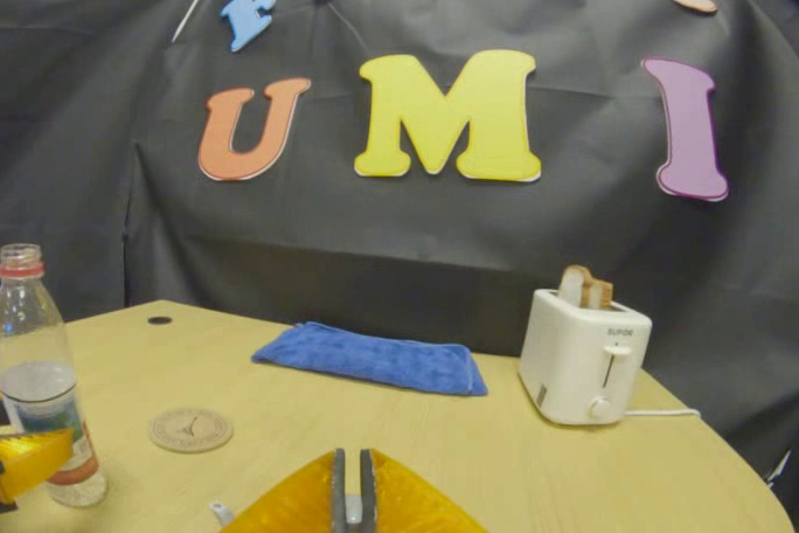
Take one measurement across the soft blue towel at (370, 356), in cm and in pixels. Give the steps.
True span ~ 35.3 cm
Opposite edges: (272, 342), (479, 373)
Span in the image = sqrt((479 - 272)**2 + (373 - 342)**2) = 209 px
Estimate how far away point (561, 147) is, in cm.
52.9
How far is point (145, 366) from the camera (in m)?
0.501
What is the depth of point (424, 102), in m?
0.644
